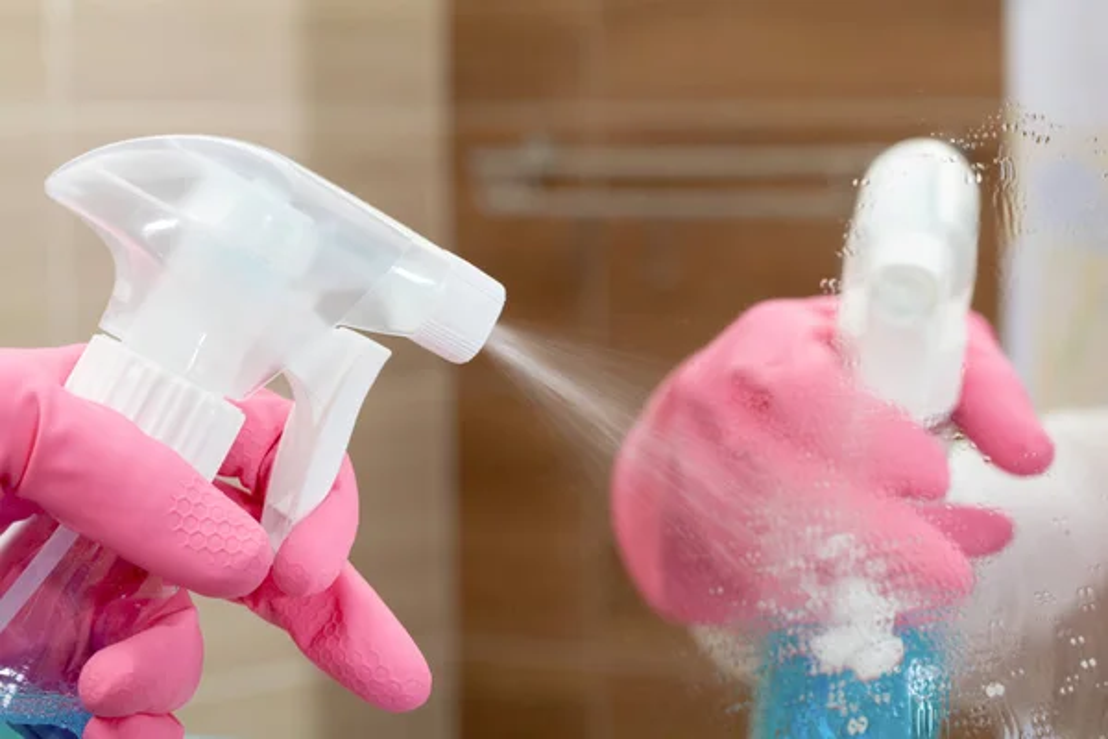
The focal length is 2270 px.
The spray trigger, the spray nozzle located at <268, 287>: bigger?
The spray nozzle, at its longest.
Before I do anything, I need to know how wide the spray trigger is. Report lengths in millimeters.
The spray trigger: about 14 millimetres.
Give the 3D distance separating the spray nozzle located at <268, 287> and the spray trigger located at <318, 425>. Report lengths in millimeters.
Approximately 34 millimetres.
